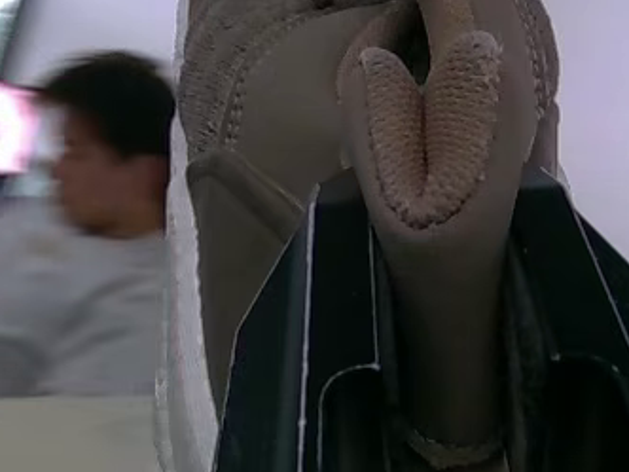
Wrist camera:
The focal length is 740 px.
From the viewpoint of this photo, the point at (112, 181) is ninety-five centimetres away.
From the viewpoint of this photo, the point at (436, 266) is seven centimetres away.
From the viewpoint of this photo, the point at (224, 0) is thirteen centimetres away.
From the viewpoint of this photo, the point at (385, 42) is ten centimetres away.
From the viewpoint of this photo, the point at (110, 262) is ninety-seven centimetres away.
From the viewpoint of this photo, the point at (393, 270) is seven centimetres away.
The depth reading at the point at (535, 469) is seven centimetres.
